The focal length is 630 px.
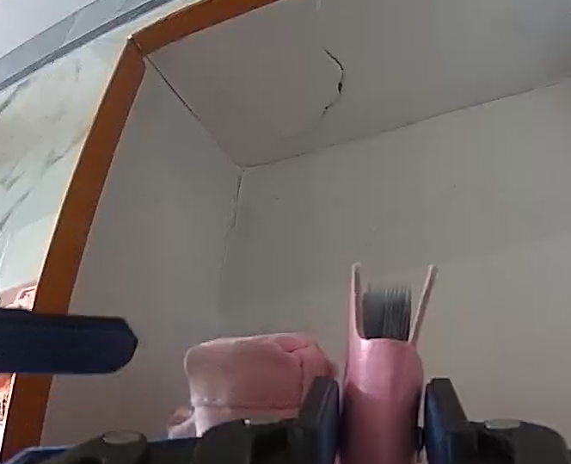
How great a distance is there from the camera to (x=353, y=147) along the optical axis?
33.9 cm

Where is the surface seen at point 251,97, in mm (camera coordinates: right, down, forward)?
(-18, -68, 323)

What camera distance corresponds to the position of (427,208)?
0.30 metres

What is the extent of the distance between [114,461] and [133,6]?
1600mm

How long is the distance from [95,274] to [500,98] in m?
0.21

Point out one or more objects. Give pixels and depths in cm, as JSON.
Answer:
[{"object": "pink case", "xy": [383, 393], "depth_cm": 12.3}]

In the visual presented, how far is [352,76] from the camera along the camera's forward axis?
1.012ft

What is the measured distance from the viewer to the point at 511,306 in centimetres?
24.8

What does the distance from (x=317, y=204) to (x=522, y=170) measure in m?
0.10

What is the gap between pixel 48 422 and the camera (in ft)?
0.68

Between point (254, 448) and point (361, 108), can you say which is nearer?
point (254, 448)

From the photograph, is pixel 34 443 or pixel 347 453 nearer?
pixel 347 453

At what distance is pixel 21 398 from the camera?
0.661 feet

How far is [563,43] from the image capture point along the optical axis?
27.5 centimetres

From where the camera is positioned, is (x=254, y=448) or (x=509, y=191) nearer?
(x=254, y=448)

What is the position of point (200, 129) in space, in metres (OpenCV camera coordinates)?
(-0.046, -0.054, 0.337)

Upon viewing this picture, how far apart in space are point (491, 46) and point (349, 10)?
7.0 cm

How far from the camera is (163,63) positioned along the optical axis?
1.002 ft
